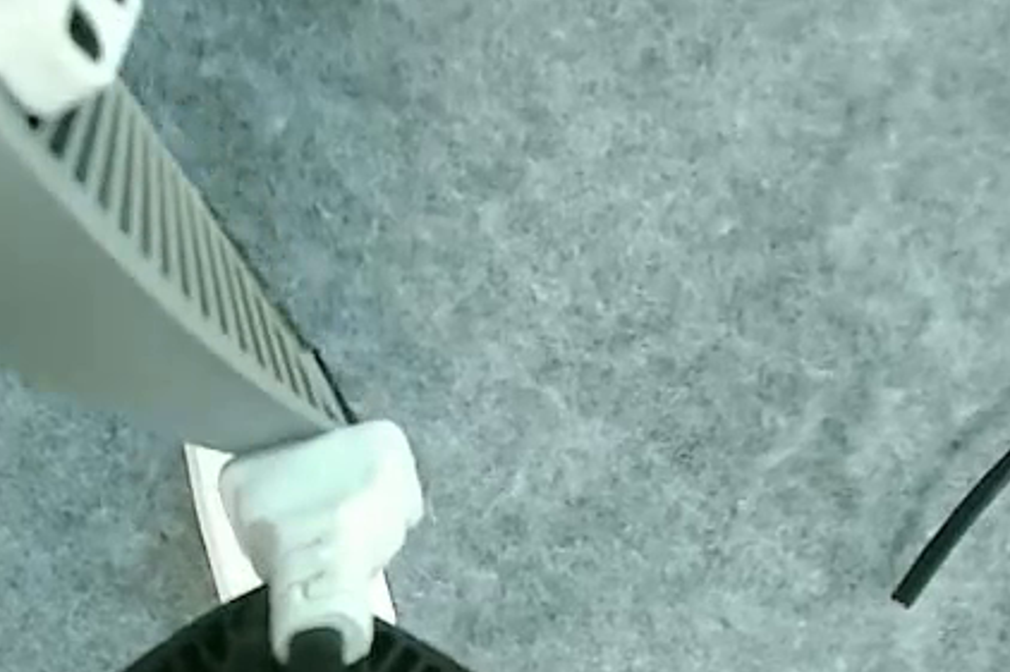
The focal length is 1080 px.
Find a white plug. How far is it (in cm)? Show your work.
Position in the image: (321, 503)
Edge pixels: (307, 441), (367, 645)
Size in the image = √((367 - 307)² + (645 - 441)²) = 213 px
Real size ≈ 2.5 cm
Distance from the camera = focal length · real size / size in the image = 1080 · 2.5 / 213 = 12.7 cm
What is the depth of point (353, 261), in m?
0.211
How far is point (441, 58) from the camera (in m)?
0.212
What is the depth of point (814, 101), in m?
0.218
